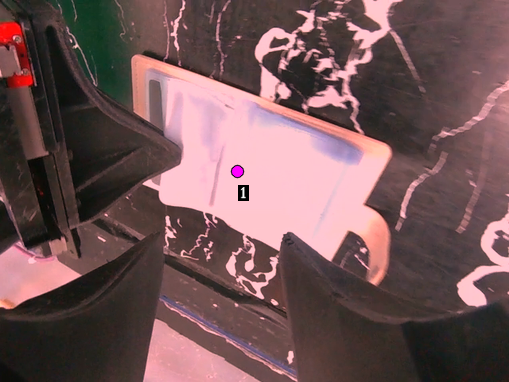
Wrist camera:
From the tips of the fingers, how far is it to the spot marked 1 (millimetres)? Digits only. 82
